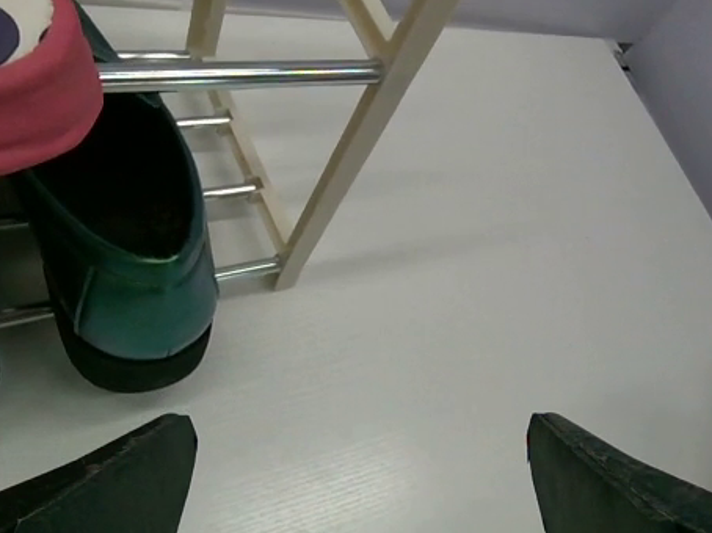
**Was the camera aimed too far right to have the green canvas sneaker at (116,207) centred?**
Yes

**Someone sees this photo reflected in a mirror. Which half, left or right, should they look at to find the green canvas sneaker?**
Right

